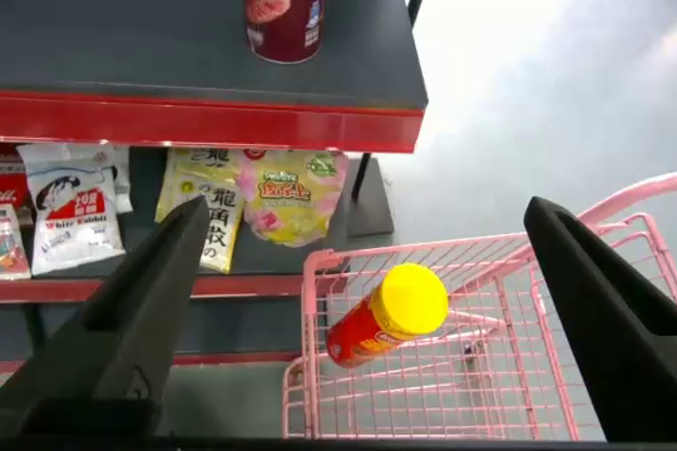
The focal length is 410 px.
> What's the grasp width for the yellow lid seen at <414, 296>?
About 6.2 cm.
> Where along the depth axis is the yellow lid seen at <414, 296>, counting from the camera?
Approximately 37.8 cm.
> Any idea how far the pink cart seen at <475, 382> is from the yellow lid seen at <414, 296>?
About 88.5 cm apart.
